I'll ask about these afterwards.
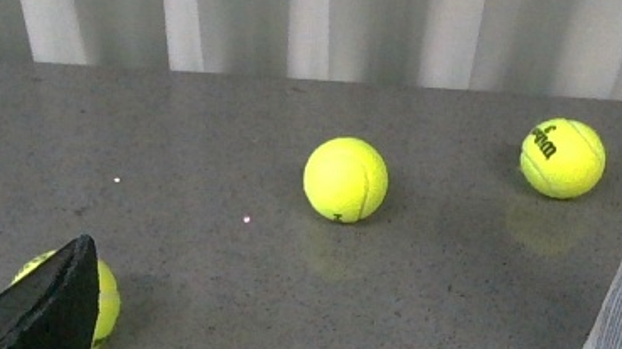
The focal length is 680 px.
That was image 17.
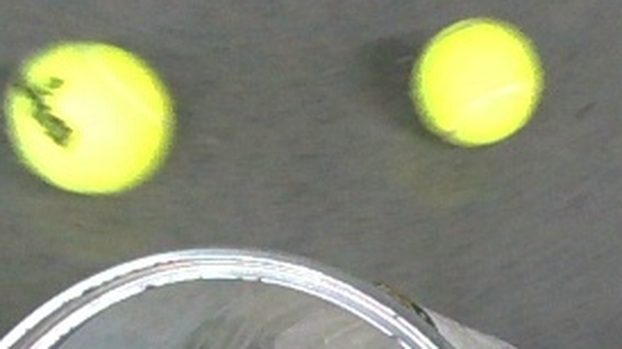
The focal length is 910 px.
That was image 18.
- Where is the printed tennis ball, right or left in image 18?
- left
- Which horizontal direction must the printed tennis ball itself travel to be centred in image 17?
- left
